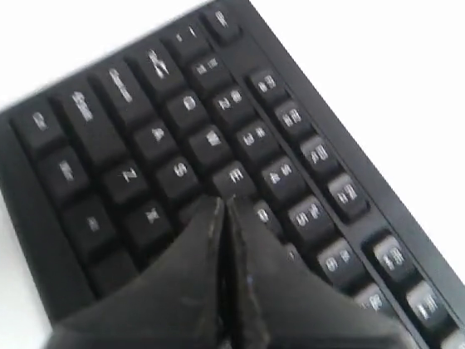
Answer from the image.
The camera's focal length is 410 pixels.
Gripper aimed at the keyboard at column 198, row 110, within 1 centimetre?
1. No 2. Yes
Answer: 1
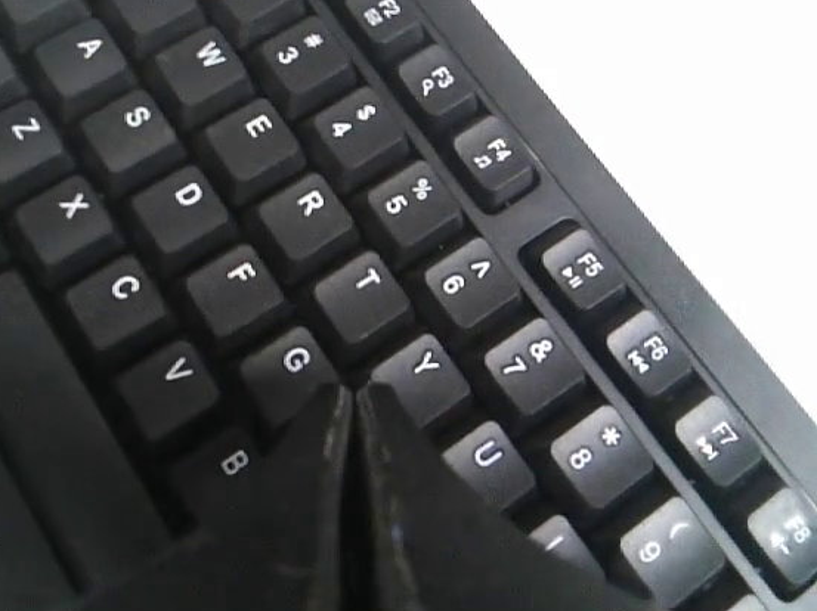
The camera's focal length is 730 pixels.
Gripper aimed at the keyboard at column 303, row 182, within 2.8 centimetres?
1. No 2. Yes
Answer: 1
